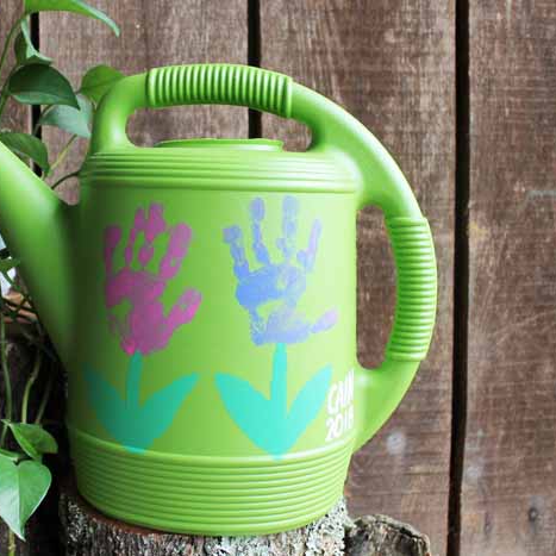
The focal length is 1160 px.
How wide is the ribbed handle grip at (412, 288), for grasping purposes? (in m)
I'd estimate 0.028 m.

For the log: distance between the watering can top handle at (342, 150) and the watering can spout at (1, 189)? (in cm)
They're about 24.7 cm apart.

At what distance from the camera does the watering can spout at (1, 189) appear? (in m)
0.833 m.

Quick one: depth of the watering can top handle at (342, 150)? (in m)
Roughly 0.841 m.

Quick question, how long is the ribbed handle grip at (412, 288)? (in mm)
Roughly 105 mm.

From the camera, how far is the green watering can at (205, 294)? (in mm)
785 mm from the camera.

